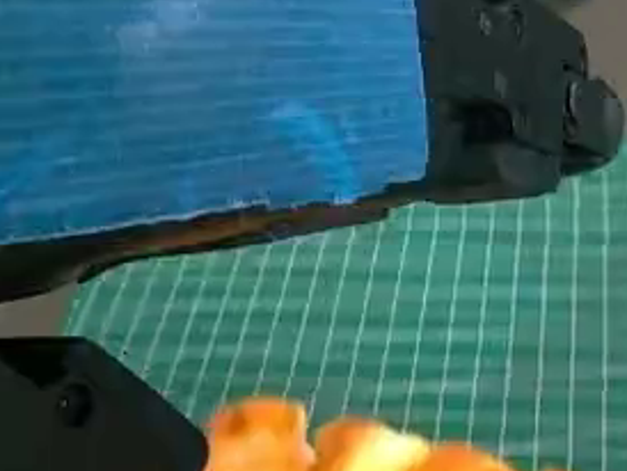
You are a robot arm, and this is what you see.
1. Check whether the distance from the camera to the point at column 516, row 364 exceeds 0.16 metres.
yep
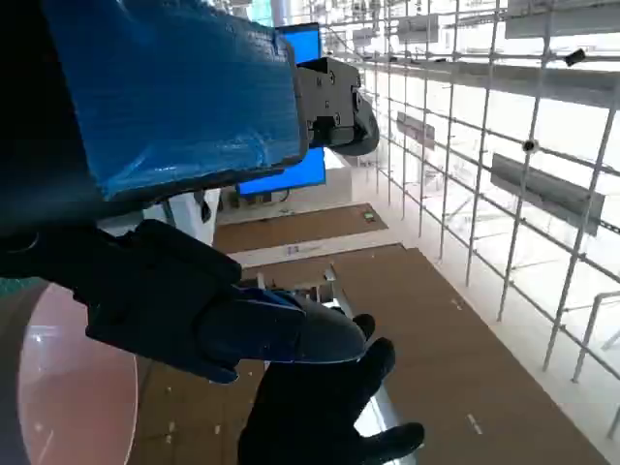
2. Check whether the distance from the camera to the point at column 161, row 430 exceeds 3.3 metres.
nope
